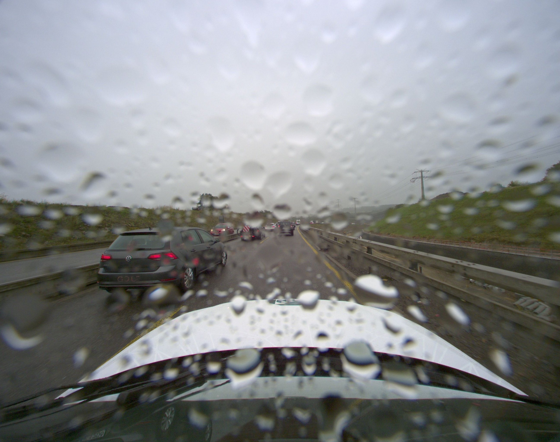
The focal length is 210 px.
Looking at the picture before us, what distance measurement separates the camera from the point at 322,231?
13072 millimetres

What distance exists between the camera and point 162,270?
3734 millimetres

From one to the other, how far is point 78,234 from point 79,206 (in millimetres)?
7346

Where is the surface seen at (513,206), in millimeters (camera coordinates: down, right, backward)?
(-3469, 58484, -53517)

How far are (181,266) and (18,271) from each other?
7.73 m

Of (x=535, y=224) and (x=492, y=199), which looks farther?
(x=492, y=199)

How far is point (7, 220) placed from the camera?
16.5m

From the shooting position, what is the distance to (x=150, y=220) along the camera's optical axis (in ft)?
110

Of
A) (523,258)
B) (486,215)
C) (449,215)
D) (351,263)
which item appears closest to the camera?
(351,263)

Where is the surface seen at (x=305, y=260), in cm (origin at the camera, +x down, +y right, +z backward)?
(157, 83, -825)

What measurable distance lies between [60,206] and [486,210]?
91.4 m

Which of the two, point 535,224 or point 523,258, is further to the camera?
point 535,224

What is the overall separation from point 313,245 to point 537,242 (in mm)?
50901

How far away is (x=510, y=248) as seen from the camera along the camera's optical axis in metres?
42.4

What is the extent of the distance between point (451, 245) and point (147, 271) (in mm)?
68531

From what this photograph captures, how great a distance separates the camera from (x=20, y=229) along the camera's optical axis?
16378 mm

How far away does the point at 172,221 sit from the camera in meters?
38.2

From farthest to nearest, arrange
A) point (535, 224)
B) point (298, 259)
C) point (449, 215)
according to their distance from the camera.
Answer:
point (449, 215), point (535, 224), point (298, 259)

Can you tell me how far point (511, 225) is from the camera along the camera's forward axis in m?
46.9

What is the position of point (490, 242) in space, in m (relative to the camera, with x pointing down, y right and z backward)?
(5.12, 46.69, -47.29)

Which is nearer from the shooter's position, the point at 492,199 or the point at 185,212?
the point at 185,212

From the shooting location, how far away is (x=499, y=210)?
56002mm

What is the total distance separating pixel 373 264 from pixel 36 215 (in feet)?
92.9
